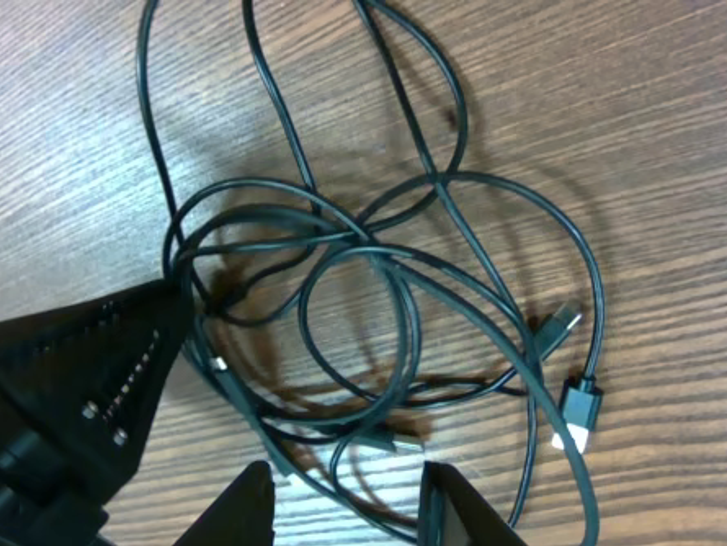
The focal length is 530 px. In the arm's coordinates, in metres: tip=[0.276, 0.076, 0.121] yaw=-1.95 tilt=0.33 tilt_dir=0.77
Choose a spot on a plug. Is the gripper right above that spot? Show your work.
Plug: pixel (582, 398)
Going straight down, the gripper lands at: (445, 304)
Error right in the picture: about 0.052 m
Error up in the picture: about -0.036 m
Picture right, in the arm's axes = (cos(yaw), sin(yaw)) = (cos(-1.95), sin(-1.95)) = (-0.370, -0.929)
Picture up, in the arm's axes = (-sin(yaw), cos(yaw)) = (0.929, -0.370)
Move = error right * picture right + error up * picture up = 0.052 * (-0.370, -0.929) + (-0.036) * (0.929, -0.370) = (-0.053, -0.035) m
Goal = tip + move = (0.276, 0.076) + (-0.053, -0.035) = (0.223, 0.041) m
Length of the move = sqrt((-0.053)^2 + (-0.035)^2) = 0.064 m
Lined up (within 0.02 m)? 0.064 >= 0.02, so no
